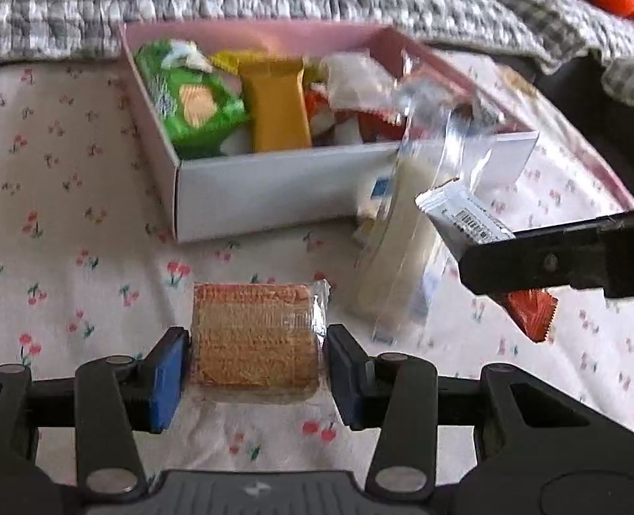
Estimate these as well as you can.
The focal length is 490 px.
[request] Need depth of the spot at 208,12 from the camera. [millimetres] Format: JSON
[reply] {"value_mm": 368}
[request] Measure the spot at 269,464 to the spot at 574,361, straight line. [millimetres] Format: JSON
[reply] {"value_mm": 188}
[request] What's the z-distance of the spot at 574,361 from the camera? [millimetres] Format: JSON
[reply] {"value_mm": 261}
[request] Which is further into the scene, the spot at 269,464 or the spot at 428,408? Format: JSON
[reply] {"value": "spot at 269,464"}
